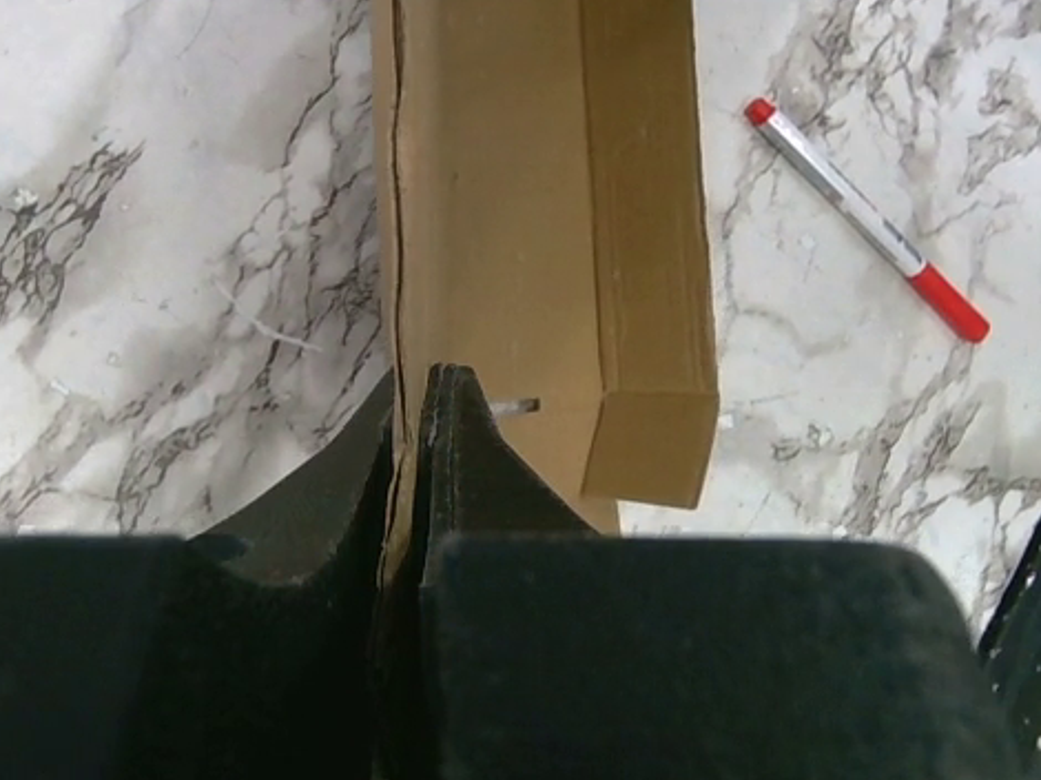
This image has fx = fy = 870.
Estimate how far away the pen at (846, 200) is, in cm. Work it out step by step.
Real span ~ 14.2 cm
Edge pixels: (751, 103), (983, 338)
Span in pixels = sqrt((983 - 751)**2 + (338 - 103)**2) = 330 px
Distance from the camera = focal length * real span / span in pixels = 870 * 14.2 / 330 = 37.4 cm
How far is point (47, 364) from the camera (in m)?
0.263
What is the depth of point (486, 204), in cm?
28.9
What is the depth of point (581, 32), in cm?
31.3
